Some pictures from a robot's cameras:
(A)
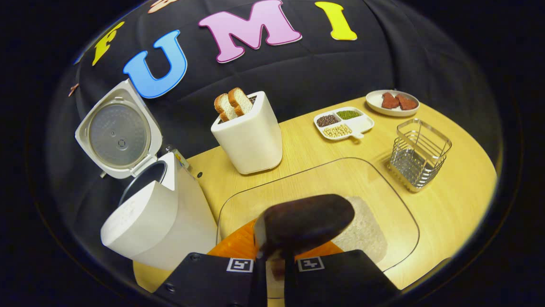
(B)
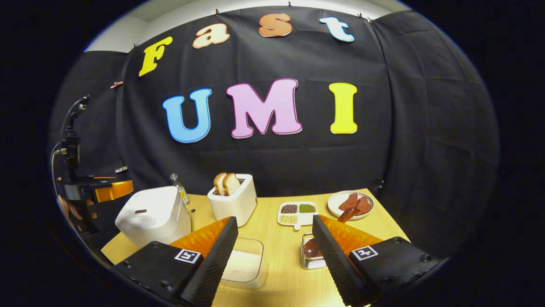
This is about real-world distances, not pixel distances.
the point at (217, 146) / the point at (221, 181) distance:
318 mm
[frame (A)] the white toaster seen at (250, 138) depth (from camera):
324 mm
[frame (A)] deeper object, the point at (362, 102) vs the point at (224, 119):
the point at (362, 102)
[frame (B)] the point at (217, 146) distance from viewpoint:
788 mm
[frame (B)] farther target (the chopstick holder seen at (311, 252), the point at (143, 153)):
the point at (143, 153)
